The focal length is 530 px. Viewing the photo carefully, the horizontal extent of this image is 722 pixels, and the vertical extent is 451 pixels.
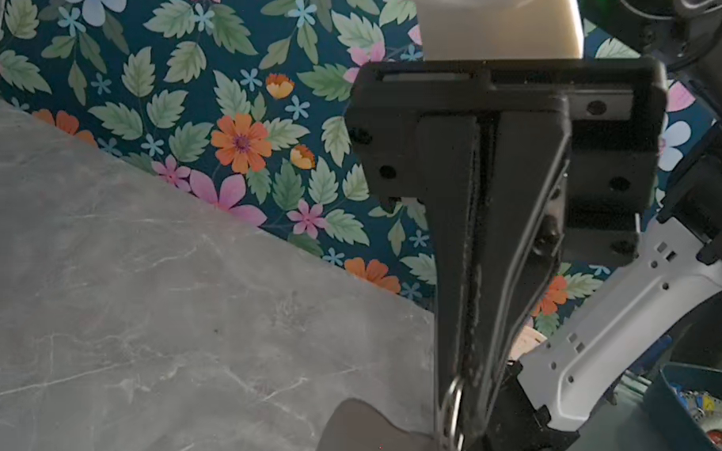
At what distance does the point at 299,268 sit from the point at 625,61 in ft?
1.972

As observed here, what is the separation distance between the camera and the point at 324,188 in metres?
0.793

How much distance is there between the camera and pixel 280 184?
79.9 centimetres

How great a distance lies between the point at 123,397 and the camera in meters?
0.491

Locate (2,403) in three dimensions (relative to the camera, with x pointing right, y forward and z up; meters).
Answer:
(-0.280, 0.444, -0.129)

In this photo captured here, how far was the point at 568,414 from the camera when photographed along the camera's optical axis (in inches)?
18.93

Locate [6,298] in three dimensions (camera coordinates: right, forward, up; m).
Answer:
(-0.324, 0.513, -0.061)

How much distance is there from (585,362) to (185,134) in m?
0.599

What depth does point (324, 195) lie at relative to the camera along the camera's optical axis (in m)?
0.797

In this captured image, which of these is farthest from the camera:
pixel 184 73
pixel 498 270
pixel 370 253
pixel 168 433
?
pixel 370 253

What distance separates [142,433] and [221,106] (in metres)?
0.426

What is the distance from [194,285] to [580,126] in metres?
0.530

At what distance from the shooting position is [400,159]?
187 millimetres

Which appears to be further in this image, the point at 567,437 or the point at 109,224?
the point at 109,224

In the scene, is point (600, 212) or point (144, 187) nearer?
point (600, 212)

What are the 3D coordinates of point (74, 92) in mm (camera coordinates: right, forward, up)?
(-408, 772, 180)

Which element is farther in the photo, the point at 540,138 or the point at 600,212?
the point at 600,212

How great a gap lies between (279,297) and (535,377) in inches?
12.53

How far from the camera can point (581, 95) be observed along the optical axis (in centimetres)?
16.0

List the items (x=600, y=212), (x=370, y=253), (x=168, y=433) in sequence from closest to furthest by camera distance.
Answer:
1. (x=600, y=212)
2. (x=168, y=433)
3. (x=370, y=253)

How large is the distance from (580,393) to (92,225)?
21.34 inches

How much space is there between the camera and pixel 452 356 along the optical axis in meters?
0.137

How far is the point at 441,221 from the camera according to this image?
151mm
